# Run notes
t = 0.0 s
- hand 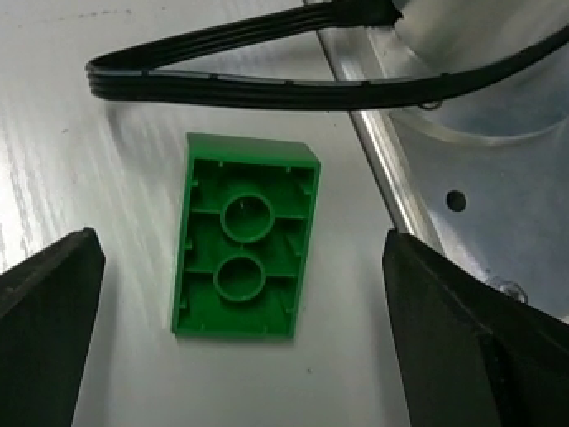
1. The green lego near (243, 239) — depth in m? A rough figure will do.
0.16 meters
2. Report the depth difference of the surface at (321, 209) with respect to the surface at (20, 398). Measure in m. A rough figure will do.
0.08 meters
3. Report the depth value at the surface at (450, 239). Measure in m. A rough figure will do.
0.18 meters
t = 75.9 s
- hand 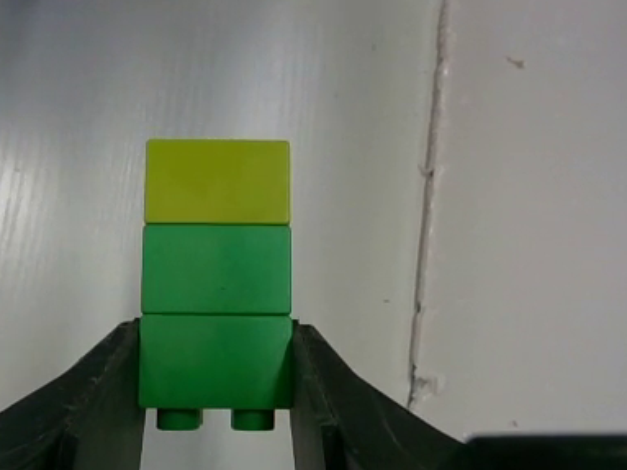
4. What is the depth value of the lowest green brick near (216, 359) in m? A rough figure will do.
0.13 meters
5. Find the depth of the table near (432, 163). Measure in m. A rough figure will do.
0.31 meters
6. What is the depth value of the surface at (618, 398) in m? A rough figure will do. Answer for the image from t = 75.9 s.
0.34 meters
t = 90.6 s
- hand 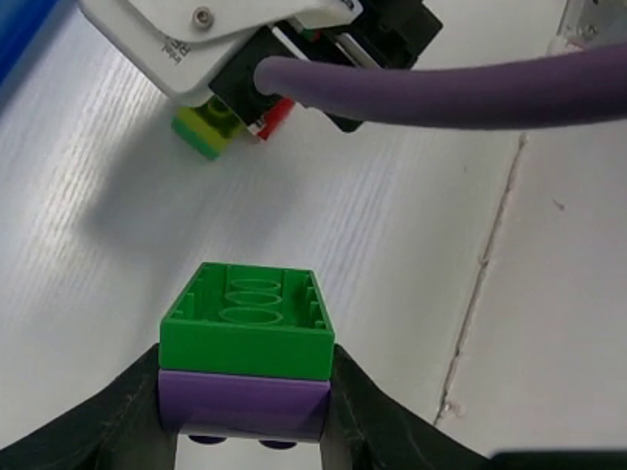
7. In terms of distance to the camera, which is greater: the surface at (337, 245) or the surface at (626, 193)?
The surface at (626, 193)
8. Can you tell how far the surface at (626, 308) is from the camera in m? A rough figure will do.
0.45 meters
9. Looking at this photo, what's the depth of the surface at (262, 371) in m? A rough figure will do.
0.11 meters
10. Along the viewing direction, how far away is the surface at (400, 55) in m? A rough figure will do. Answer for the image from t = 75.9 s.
0.31 meters
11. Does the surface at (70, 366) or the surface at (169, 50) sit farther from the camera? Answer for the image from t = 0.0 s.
The surface at (169, 50)
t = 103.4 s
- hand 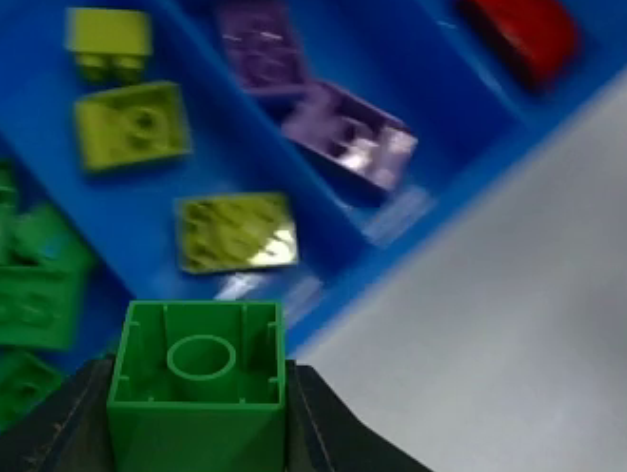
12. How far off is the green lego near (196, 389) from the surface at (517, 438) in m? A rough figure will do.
0.26 meters
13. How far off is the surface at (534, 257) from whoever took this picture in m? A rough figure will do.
0.37 meters
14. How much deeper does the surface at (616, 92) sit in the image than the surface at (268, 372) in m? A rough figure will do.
0.25 meters
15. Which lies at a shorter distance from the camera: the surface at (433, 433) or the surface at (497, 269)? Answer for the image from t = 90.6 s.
The surface at (433, 433)
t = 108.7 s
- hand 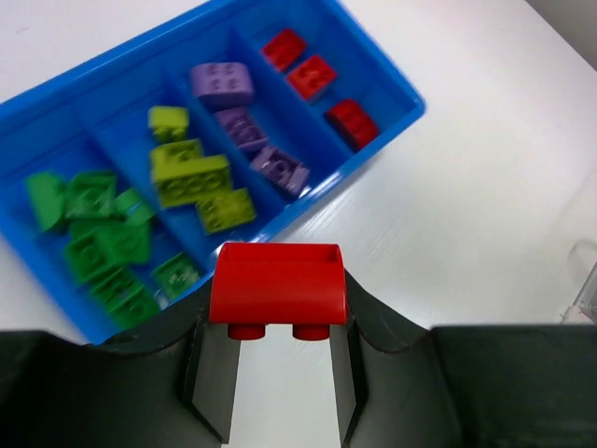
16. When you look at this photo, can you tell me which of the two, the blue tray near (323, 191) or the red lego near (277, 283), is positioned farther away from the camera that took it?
The blue tray
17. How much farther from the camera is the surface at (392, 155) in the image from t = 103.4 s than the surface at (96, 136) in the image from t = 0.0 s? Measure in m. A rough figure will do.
0.17 meters
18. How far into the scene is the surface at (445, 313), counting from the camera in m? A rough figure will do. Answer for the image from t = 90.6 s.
0.40 meters
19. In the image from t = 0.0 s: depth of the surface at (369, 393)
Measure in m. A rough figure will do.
0.18 meters
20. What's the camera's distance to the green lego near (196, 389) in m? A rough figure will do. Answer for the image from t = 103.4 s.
0.14 meters
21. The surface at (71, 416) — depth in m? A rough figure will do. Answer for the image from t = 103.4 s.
0.11 meters
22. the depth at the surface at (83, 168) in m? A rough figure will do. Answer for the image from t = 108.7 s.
0.33 meters
